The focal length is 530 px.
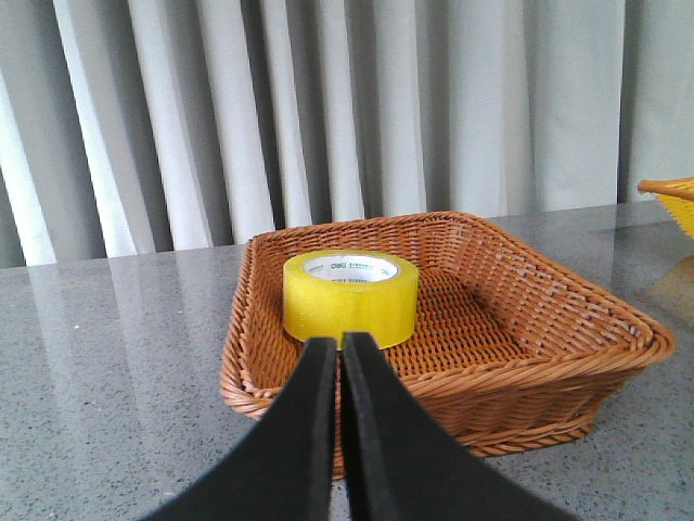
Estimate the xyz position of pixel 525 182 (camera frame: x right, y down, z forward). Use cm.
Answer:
(26.9, -8.1, 80.9)

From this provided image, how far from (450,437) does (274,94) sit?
26.83 inches

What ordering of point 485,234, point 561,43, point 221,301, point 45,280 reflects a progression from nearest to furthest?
point 485,234, point 221,301, point 45,280, point 561,43

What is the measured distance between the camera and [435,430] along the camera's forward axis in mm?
75

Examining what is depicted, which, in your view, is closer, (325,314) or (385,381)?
(385,381)

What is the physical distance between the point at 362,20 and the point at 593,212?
1.424 feet

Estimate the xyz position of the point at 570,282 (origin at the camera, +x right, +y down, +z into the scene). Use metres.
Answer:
(0.152, 0.032, 0.365)

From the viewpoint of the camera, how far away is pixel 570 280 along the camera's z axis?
0.367m

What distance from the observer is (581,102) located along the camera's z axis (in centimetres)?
75.7

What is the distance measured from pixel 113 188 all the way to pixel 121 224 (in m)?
0.051

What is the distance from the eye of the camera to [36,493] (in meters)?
0.298

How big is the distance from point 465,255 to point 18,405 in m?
0.399

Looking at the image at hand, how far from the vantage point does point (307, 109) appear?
0.733 metres

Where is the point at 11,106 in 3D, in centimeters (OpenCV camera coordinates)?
(-41.6, -16.0, 66.3)

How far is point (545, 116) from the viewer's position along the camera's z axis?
77.6 centimetres

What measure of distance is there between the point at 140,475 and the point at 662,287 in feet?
1.553

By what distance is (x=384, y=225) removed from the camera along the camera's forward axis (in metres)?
0.566

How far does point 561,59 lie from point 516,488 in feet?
2.562

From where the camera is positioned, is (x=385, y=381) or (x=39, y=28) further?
(x=39, y=28)

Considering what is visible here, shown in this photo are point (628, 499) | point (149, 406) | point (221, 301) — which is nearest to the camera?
point (628, 499)

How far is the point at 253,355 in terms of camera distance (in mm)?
316

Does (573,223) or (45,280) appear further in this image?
(573,223)

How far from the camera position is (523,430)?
0.292 m
